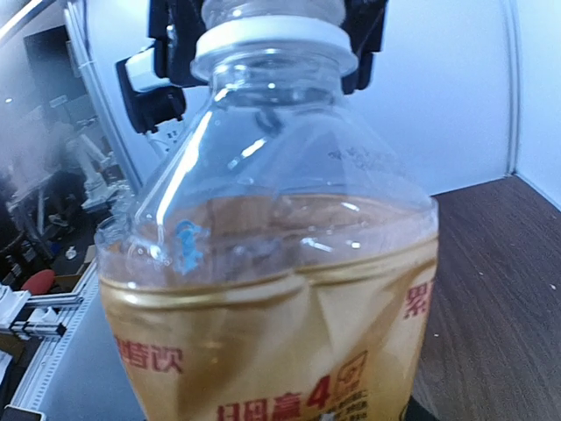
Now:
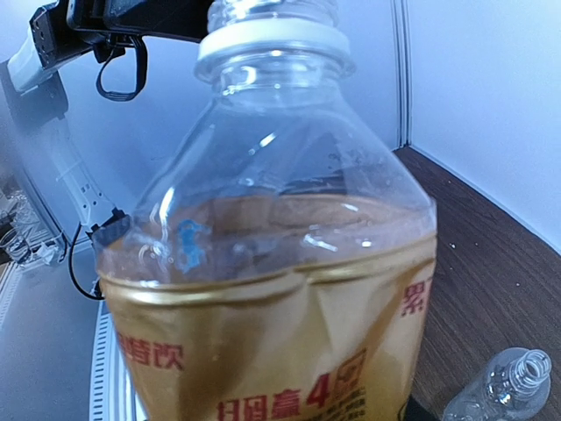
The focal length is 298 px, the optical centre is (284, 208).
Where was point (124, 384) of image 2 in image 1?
hidden
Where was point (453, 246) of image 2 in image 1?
[553, 287]
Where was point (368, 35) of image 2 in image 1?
[481, 55]
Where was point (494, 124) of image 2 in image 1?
out of view
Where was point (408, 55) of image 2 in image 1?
[519, 78]
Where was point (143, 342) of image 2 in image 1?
on the gripper
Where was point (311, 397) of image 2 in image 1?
on the gripper
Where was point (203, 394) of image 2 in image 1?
on the gripper
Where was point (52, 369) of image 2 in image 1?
hidden
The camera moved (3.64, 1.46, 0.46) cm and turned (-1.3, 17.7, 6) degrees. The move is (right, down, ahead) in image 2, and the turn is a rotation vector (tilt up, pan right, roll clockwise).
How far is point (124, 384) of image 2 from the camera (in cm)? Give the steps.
Match in image 1: hidden, so can't triangulate
Estimated depth ≈ 34.7 cm
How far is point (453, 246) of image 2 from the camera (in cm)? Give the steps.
Match in image 1: (553, 287)
Lens distortion: too large to triangulate
Estimated depth ≈ 46.7 cm
